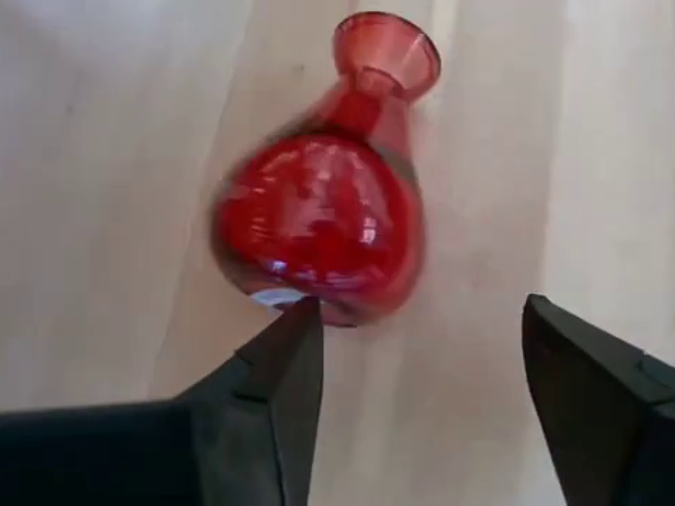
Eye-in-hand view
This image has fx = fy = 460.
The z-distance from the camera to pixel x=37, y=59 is 24 cm.
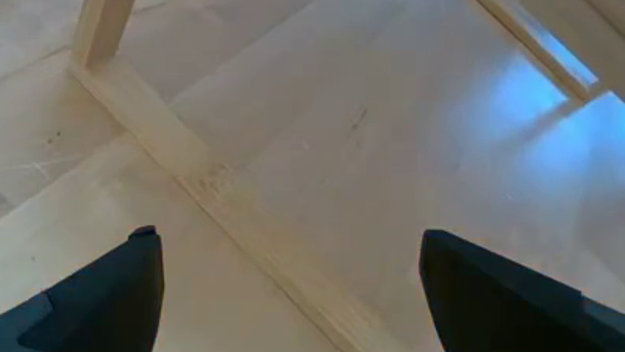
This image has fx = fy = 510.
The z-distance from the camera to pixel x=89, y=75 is 21 cm.
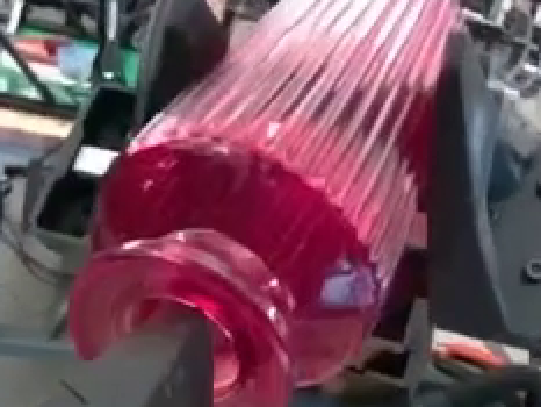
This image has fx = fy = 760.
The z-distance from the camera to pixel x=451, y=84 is 15 cm.
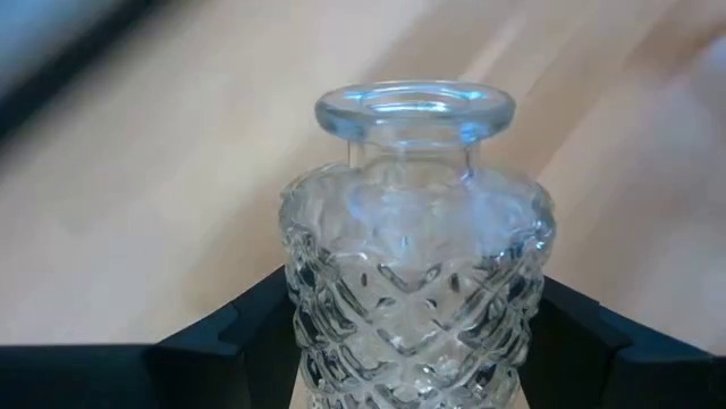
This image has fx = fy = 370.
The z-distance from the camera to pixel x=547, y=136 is 26 cm.
